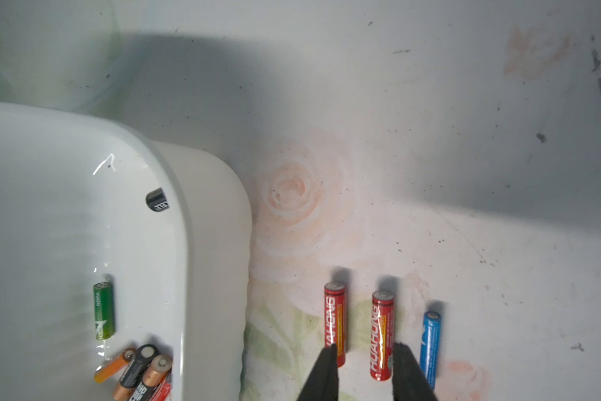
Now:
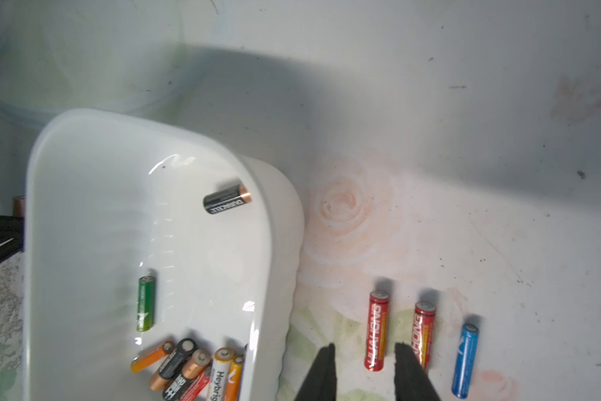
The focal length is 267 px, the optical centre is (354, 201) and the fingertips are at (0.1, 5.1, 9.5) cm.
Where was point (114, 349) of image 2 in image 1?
[74, 360]
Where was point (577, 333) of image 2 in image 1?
[548, 315]
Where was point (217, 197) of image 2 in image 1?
[159, 193]
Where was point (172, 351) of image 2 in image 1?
[131, 359]
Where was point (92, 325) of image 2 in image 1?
[47, 336]
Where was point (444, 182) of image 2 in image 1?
[394, 158]
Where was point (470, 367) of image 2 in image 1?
[434, 358]
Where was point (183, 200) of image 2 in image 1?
[128, 200]
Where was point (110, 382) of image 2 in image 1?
[72, 394]
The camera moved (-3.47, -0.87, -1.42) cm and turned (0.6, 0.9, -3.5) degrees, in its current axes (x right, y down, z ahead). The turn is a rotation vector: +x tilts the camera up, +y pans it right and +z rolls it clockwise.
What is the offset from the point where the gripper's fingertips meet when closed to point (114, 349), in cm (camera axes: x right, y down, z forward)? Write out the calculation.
Same point in image 1: (74, 360)
Lens distortion: small
With the camera's turn undone = (74, 360) rotated by (-0.6, -0.9, 3.5) degrees = (54, 349)
Disparity in x = 54 - 114 = -60 px
Pixels from centre = 54 - 354 = -300 px
Depth = (focal length * move right - pixels from centre * move ahead) / disparity = (267 * (-3.47) - (-300) * (-1.42)) / (-60) = (-926.49 - 426) / (-60) = -1352.49 / (-60) = 22.5 cm
Right of the camera: about -20.4 cm
Down from the camera: about 11.7 cm
From the fingertips = (right, down, depth) - fingertips = (-20.4, 11.7, 22.5) - (0.1, 5.1, 9.5) = (-20.5, 6.6, 13.0) cm
Between the fingers? no
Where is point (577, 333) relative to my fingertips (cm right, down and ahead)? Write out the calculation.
Same point in image 1: (548, 315)
Lens distortion: small
With the camera's turn undone = (548, 315) rotated by (-0.6, -0.9, 3.5) degrees = (535, 328)
Disparity in x = 535 - 577 = -42 px
Pixels from centre = 535 - 354 = 181 px
Depth = (focal length * move right - pixels from centre * move ahead) / disparity = (267 * (-3.47) - 181 * (-1.42)) / (-42) = (-926.49 - (-257.02)) / (-42) = -669.47 / (-42) = 15.9 cm
Right of the camera: about 13.3 cm
Down from the camera: about 7.4 cm
From the fingertips = (right, down, depth) - fingertips = (13.3, 7.4, 15.9) - (0.1, 5.1, 9.5) = (13.2, 2.3, 6.4) cm
Between the fingers? no
